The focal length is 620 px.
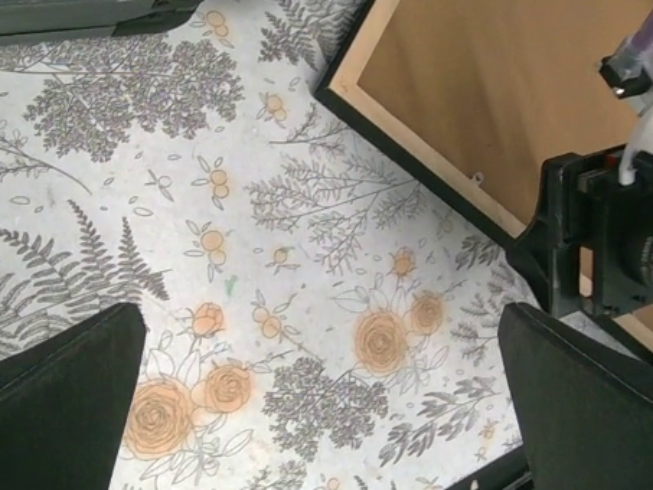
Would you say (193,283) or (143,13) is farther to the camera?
(193,283)

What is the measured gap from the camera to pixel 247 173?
36.5 cm

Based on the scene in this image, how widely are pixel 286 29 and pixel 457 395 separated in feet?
0.879

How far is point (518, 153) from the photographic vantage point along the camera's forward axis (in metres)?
0.470

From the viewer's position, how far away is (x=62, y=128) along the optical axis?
12.44 inches

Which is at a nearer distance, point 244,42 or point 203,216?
point 203,216

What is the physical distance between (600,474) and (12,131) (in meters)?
0.301

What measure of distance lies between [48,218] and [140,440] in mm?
122

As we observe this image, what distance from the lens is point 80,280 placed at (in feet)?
1.026

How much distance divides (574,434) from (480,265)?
1.148 ft

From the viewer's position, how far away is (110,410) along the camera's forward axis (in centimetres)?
12.5

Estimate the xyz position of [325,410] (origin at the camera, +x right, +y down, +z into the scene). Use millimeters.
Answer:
(-1, 99, 374)

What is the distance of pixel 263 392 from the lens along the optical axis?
0.355 meters

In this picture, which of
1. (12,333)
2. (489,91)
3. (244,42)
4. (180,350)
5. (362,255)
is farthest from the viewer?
(489,91)

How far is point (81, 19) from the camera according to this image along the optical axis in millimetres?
293

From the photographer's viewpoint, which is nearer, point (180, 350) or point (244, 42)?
point (180, 350)

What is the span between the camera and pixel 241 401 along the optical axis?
1.142 feet

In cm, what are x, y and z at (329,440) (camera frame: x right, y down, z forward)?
(0.2, 11.7, 37.3)

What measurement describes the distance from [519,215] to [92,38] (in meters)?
0.314

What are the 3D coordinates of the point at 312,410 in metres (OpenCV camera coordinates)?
(-0.008, 0.098, 0.369)

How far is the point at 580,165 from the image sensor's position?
329 mm

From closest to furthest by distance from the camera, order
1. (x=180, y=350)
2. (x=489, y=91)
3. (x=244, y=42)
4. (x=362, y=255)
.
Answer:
(x=180, y=350) < (x=244, y=42) < (x=362, y=255) < (x=489, y=91)

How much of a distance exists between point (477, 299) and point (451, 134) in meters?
0.119
